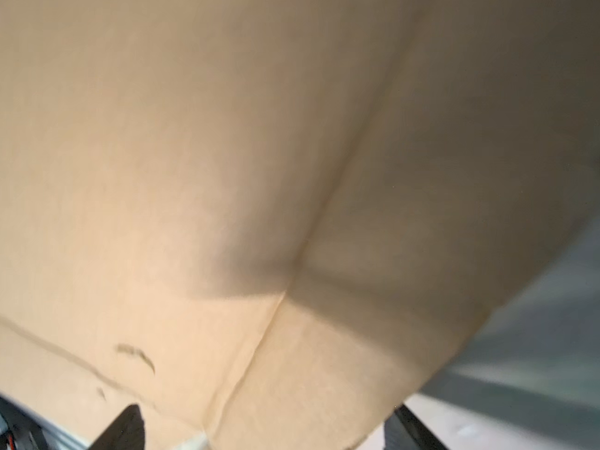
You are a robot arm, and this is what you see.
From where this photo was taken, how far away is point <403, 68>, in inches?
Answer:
3 in.
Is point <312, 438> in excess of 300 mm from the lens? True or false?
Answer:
False.
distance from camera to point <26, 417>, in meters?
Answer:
0.31 m.
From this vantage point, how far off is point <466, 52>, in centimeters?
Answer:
7 cm.
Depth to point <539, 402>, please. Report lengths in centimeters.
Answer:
9 cm.
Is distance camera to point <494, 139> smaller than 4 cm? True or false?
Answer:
False.
